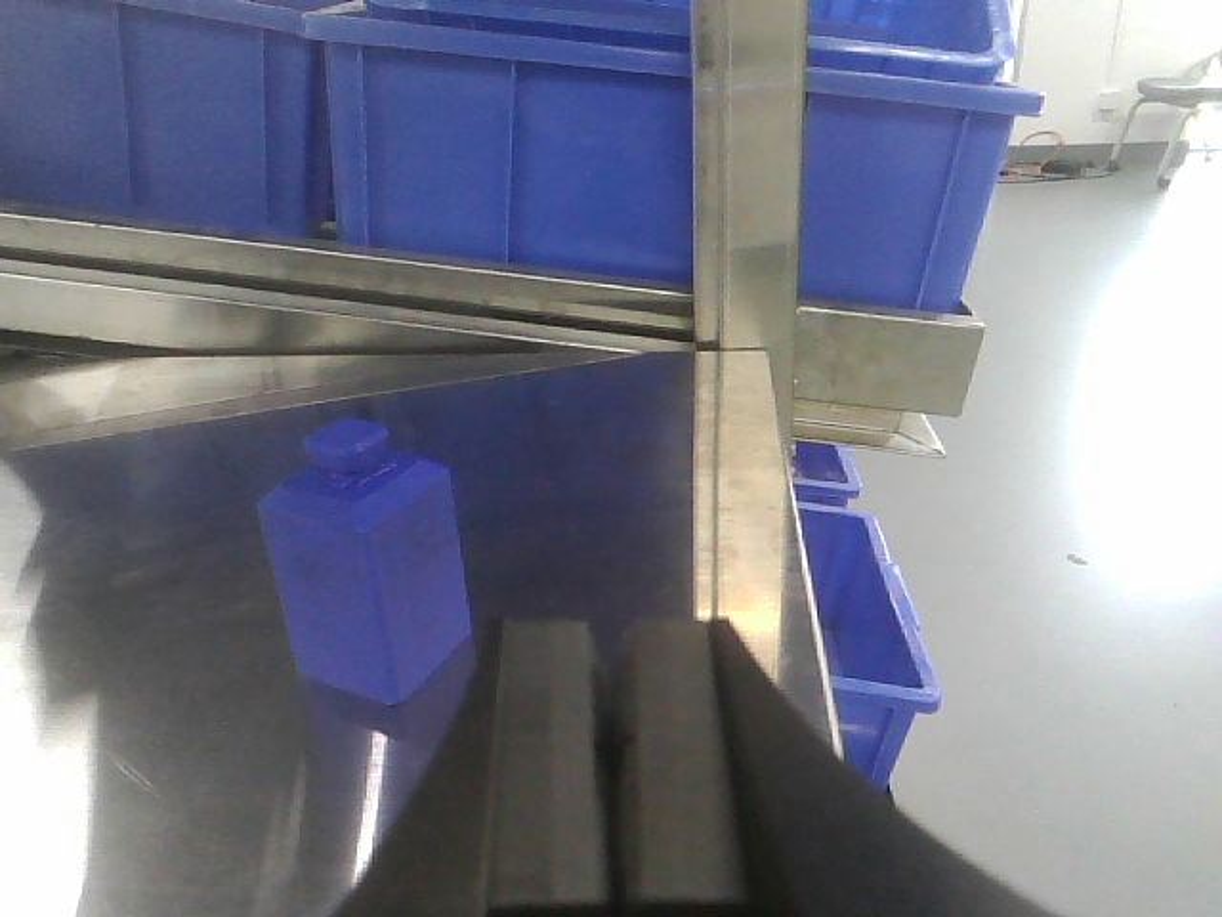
**If this photo were mirrored side-to-side, on which side of centre would the large blue bin located at (867, 705) be: left or right?**
Left.

**Cutting the print down the middle and keeping only the right piece, would you still have most of the large blue bin located at (867, 705)?**
Yes.

